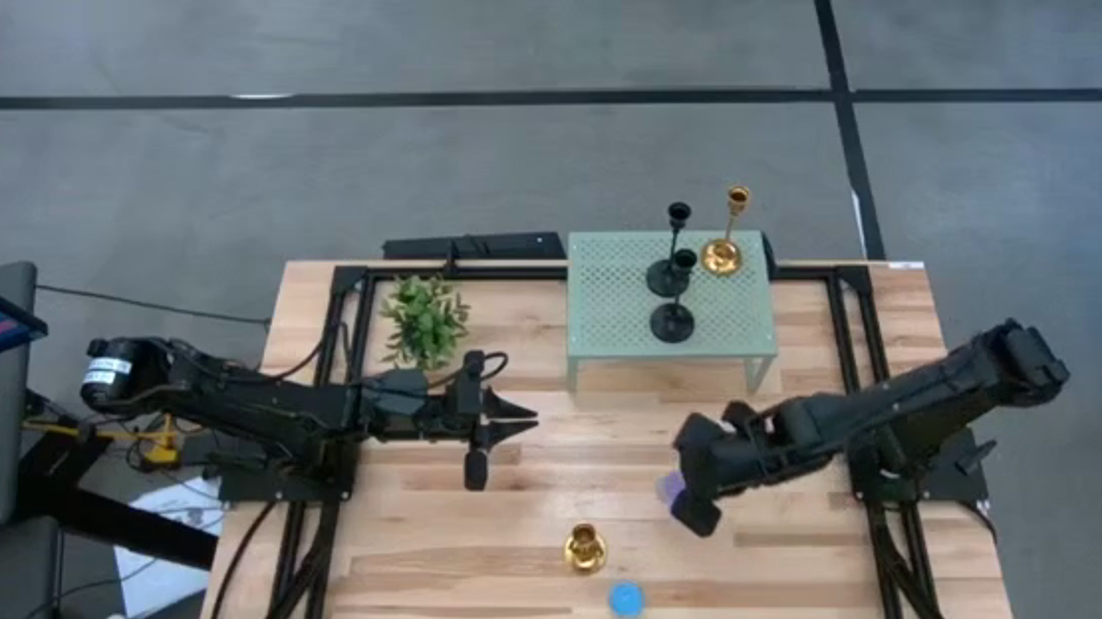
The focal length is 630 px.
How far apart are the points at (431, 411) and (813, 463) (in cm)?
46.3
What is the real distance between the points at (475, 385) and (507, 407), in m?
0.05
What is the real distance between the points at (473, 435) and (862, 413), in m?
0.46
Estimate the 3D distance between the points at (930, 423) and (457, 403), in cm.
61.6
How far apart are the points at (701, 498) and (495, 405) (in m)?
0.29
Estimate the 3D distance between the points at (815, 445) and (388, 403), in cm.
47.8
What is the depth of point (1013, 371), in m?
0.68
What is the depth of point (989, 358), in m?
0.64
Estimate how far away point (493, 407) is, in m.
0.84
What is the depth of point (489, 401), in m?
0.82
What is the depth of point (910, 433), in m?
0.88
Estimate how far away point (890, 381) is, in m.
0.67
